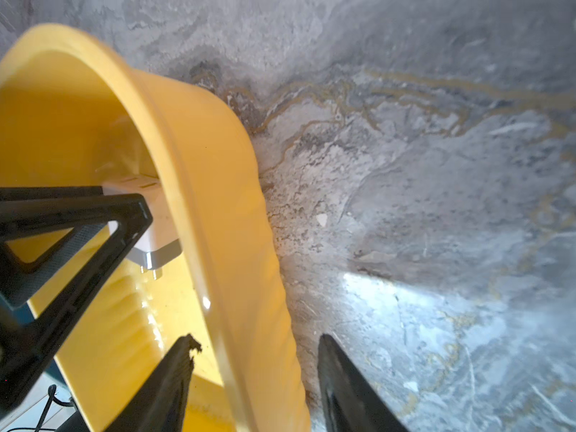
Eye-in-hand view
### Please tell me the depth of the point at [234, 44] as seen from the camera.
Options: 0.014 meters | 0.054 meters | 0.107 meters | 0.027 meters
0.107 meters

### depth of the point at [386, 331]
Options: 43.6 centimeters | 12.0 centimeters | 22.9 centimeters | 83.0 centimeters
12.0 centimeters

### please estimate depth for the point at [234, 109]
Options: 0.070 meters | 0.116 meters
0.116 meters

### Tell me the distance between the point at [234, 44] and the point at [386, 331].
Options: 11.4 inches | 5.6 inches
5.6 inches

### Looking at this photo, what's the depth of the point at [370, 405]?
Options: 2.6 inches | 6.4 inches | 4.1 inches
2.6 inches

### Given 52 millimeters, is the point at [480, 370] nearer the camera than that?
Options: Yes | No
No

